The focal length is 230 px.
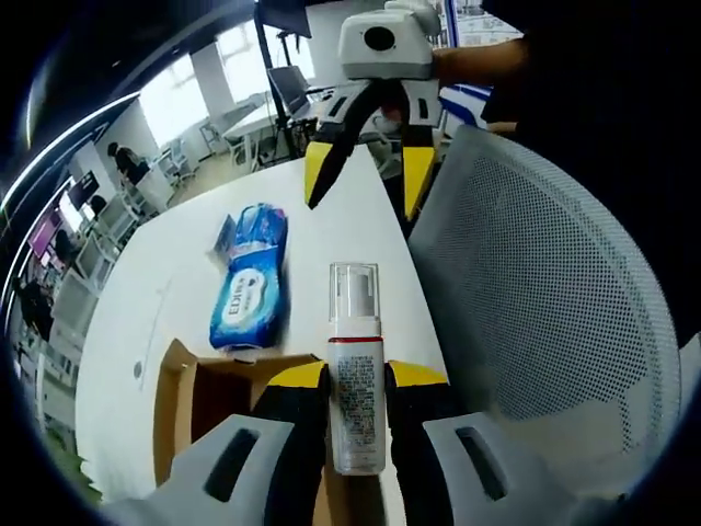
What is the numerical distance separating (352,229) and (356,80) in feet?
0.972

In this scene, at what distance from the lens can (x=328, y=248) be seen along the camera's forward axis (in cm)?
41.3

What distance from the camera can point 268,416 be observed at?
2.37 inches

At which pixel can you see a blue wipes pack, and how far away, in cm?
[249,287], 33.6 cm

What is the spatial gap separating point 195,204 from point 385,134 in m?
1.469

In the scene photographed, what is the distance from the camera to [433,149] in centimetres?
13.0

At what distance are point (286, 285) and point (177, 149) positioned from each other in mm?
4911

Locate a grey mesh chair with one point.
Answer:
(548, 296)

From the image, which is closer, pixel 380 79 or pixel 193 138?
pixel 380 79

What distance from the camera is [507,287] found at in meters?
0.217

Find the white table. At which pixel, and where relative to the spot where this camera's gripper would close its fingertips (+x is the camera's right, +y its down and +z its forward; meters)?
(330, 229), offset (-0.053, -0.111, 0.320)

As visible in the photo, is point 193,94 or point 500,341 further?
point 193,94

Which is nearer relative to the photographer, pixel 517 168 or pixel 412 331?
pixel 517 168

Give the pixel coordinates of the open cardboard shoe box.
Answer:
(182,400)

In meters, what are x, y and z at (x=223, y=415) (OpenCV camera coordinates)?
(-0.166, 0.191, 0.201)

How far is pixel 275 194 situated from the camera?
1.908 ft

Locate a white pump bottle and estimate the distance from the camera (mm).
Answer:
[357, 361], 101 mm

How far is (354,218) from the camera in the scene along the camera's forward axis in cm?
45.6

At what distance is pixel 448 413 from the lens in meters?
0.061

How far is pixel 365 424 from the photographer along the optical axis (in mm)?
89

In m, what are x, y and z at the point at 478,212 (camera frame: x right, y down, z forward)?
(0.147, -0.060, 0.254)

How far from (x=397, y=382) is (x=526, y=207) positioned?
0.217 metres
